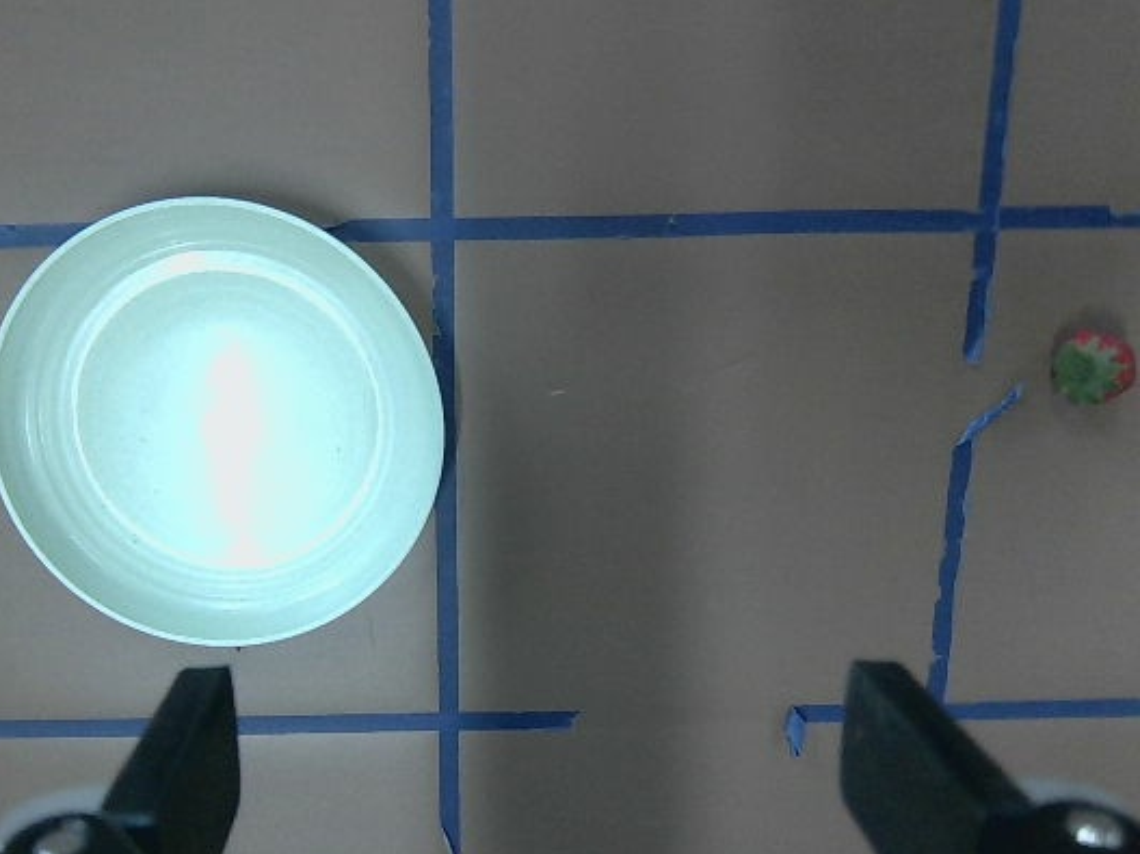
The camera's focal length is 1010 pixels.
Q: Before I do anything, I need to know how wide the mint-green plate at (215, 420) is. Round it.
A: roughly 8 inches
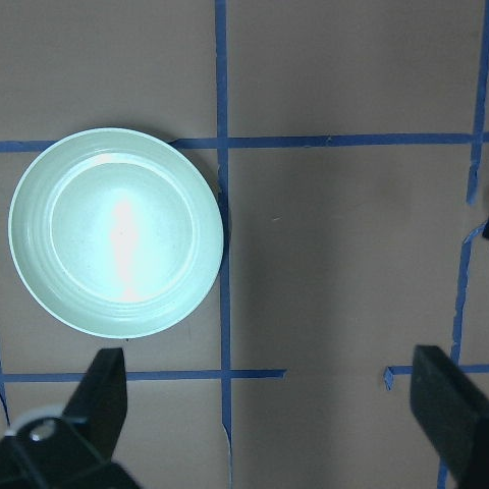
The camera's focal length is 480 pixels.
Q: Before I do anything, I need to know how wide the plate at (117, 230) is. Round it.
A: roughly 8 inches
